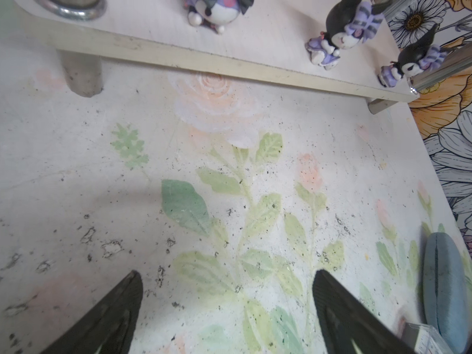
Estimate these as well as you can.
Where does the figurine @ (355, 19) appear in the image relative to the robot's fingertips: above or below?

Above.

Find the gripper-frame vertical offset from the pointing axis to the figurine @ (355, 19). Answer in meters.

0.117 up

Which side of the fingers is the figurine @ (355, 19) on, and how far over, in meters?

0.101 to the right

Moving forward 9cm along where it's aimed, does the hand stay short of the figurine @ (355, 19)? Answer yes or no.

Yes.

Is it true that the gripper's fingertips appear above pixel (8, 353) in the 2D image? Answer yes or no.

Yes.

